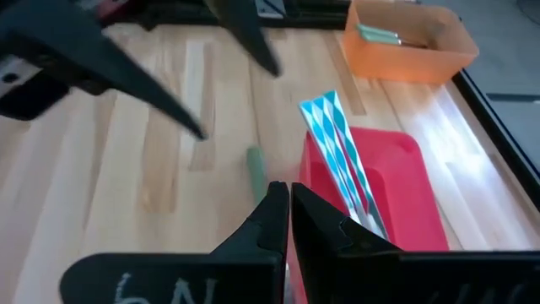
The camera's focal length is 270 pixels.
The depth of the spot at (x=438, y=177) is 0.36 metres.
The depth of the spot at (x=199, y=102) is 0.38 metres.
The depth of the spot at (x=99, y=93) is 0.15 metres.
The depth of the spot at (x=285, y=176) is 0.33 metres.
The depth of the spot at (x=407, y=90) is 0.44 metres.
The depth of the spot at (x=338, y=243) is 0.06 metres.
